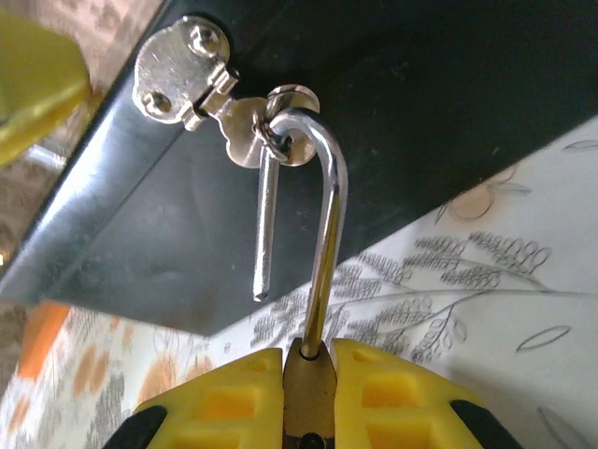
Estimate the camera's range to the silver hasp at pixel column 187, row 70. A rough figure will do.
69 mm

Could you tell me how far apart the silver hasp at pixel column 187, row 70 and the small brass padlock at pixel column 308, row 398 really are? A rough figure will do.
71 mm

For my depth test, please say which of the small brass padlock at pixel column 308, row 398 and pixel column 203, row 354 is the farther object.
pixel column 203, row 354

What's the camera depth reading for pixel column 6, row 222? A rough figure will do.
637 mm

